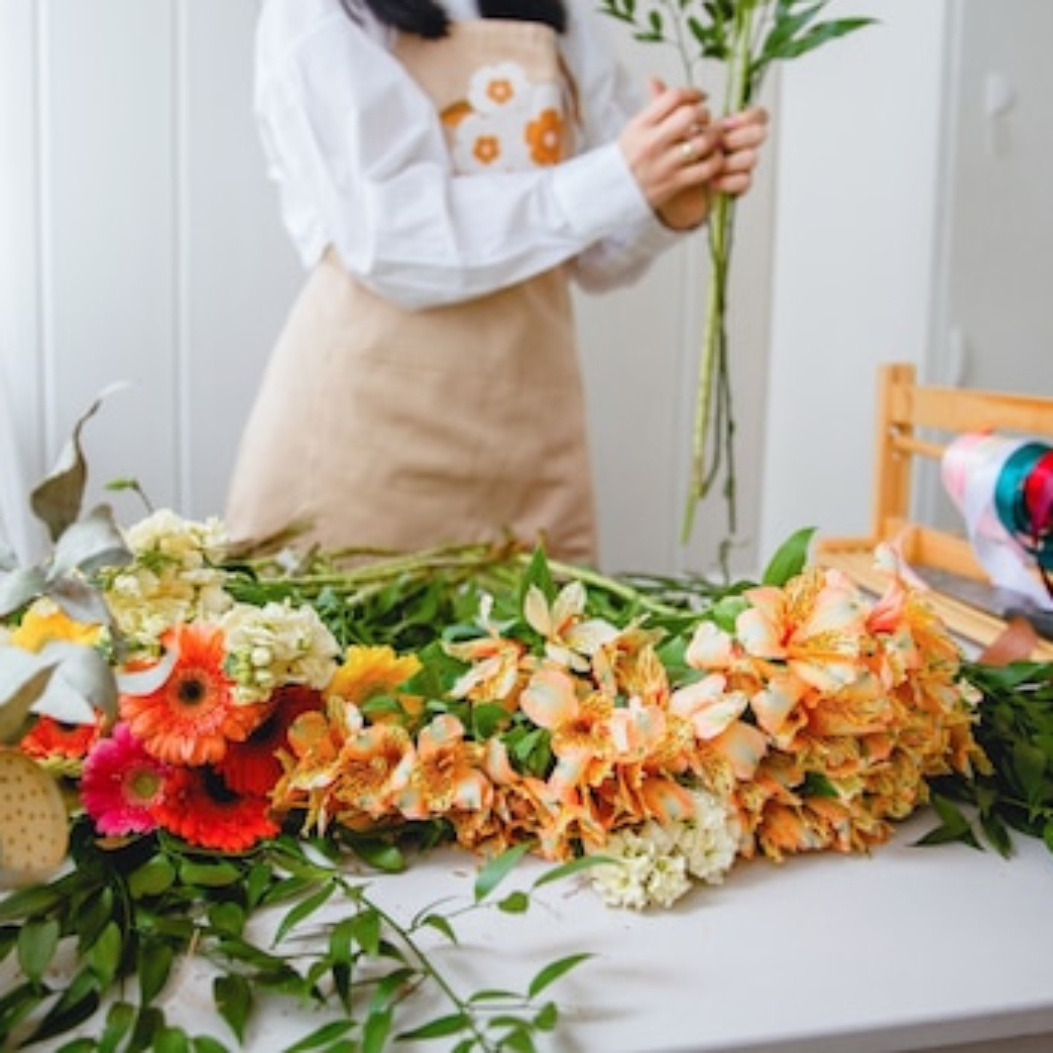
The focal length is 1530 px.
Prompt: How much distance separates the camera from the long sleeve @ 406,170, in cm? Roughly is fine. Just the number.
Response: 159

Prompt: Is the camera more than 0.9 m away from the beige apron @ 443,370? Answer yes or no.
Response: Yes

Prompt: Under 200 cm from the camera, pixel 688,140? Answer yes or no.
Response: Yes

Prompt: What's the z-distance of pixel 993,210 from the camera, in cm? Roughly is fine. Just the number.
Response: 193

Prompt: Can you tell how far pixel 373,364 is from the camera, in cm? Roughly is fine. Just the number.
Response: 166

